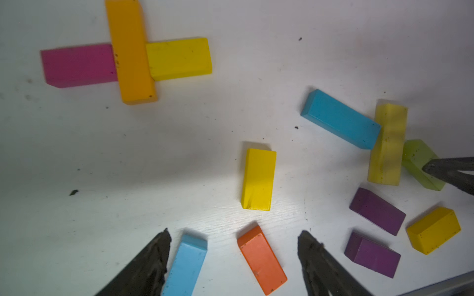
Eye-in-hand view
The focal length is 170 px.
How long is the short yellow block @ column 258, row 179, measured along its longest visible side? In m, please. It's about 0.060 metres long.
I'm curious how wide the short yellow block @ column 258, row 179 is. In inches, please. Best guess: 1.3 inches.
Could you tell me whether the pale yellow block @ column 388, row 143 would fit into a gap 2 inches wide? Yes.
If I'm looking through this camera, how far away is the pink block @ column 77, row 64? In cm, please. About 15.3 centimetres.
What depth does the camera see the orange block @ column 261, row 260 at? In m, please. Looks like 0.179 metres.
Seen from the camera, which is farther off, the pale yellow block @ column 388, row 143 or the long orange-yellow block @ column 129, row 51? The pale yellow block, by depth.
